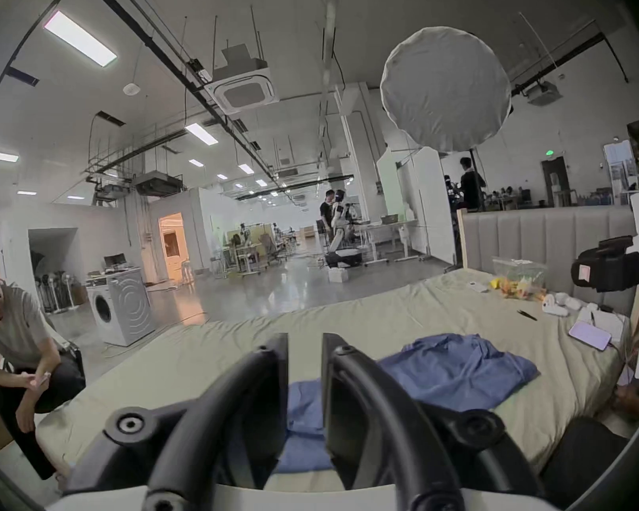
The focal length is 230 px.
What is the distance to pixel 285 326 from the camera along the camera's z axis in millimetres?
1063

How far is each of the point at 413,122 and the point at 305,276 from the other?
139.94 inches

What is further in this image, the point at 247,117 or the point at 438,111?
the point at 247,117

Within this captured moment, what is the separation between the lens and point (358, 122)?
5741mm

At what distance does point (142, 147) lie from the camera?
12.984ft

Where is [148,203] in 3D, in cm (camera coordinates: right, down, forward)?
(-597.6, -173.4, 624.1)

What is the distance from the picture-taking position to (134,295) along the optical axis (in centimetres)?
202.0

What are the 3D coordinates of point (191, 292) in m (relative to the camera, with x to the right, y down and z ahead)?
(-2.912, 0.891, 4.604)

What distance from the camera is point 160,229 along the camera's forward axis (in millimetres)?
6241

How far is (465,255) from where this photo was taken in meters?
1.288

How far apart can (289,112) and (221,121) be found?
3.203m

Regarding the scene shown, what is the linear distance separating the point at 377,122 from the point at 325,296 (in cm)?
548.2

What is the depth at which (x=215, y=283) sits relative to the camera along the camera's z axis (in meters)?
5.123

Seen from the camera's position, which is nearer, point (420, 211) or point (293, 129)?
point (420, 211)

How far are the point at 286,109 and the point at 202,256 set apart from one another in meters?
5.476

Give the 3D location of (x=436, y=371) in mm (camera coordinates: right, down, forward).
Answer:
(326, 325, 525)

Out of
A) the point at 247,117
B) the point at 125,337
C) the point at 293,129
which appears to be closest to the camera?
the point at 125,337

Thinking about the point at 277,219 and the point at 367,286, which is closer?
the point at 367,286

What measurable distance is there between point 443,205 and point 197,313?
3880 mm

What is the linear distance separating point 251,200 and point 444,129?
7211 millimetres

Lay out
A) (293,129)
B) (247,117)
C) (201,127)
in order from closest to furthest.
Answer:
(201,127) → (247,117) → (293,129)

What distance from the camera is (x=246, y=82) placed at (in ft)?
8.350

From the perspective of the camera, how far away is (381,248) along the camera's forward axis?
17.971 ft
